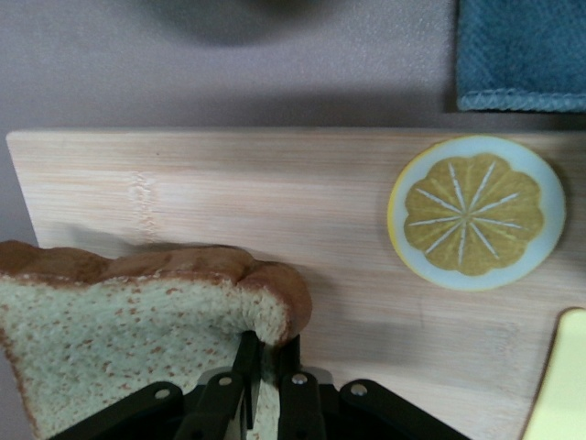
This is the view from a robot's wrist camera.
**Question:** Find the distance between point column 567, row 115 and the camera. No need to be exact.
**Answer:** 12cm

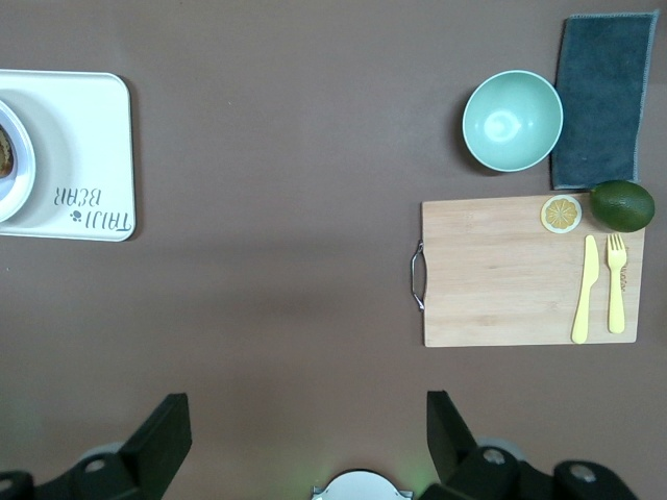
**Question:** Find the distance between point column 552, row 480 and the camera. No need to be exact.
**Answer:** 10cm

